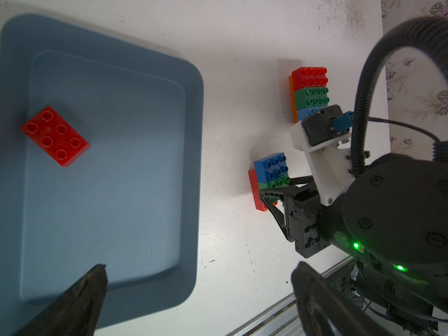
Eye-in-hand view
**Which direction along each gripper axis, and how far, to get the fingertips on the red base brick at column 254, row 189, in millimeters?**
Right 87 mm, down 86 mm, forward 199 mm

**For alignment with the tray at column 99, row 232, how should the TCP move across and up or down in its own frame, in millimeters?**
Left 118 mm, down 75 mm

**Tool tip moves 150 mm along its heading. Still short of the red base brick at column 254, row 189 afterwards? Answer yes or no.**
Yes

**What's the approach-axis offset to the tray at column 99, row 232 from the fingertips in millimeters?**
100 mm

